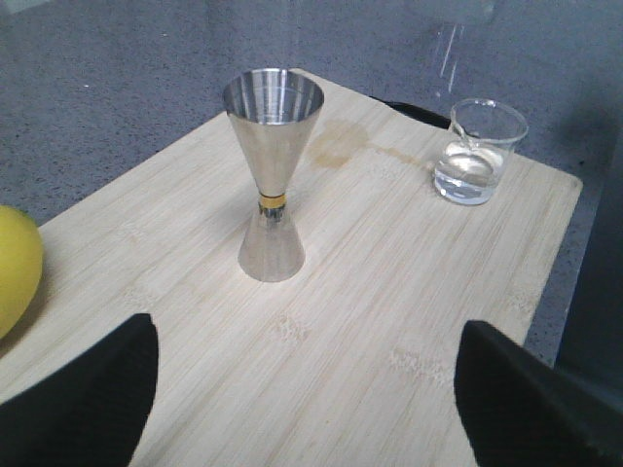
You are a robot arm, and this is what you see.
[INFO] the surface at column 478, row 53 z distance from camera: 22.5 inches
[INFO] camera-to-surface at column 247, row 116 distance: 9.0 inches
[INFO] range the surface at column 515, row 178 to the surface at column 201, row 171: 9.5 inches
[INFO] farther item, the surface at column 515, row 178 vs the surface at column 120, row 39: the surface at column 120, row 39
